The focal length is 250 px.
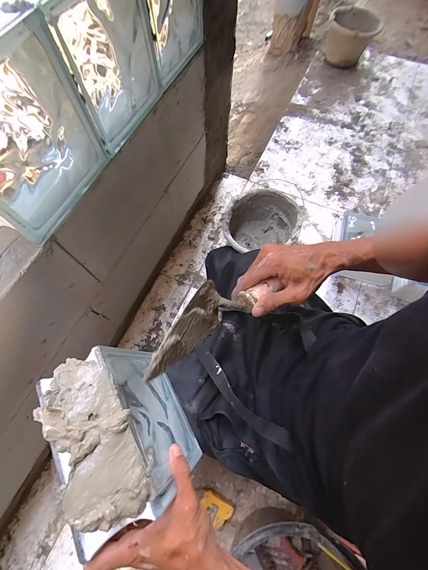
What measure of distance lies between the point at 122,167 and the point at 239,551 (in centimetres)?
70.1

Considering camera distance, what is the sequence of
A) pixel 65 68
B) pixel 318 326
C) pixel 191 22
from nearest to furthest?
pixel 65 68 < pixel 318 326 < pixel 191 22

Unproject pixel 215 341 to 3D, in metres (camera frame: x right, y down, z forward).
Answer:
(0.002, 0.112, 0.499)

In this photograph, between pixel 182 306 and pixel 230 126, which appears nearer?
pixel 182 306

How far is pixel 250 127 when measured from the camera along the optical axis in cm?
113.2

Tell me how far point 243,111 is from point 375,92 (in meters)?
0.59

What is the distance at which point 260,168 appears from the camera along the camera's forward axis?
1.02 metres

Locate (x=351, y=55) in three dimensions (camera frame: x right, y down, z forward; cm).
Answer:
(59.7, -99.8, 109.6)

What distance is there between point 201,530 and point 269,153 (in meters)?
1.15

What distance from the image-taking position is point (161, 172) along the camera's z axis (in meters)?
0.59

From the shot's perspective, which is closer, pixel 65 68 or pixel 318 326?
pixel 65 68

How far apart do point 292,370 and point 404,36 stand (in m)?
1.92

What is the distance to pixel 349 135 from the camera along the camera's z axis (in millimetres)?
1071

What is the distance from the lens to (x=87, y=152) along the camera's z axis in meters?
0.38

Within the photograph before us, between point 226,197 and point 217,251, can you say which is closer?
point 217,251

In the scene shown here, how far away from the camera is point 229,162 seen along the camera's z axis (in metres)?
1.07

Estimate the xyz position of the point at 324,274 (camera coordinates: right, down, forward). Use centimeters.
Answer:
(14.5, -1.4, 33.1)

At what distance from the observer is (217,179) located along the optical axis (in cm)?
99.5

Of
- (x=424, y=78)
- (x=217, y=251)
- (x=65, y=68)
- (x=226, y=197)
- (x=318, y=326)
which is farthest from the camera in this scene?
(x=424, y=78)

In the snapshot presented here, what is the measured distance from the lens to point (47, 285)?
41.1 cm

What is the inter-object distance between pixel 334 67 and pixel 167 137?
1.13 meters

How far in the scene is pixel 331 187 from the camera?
38.39 inches

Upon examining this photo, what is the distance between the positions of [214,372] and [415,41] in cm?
200.1
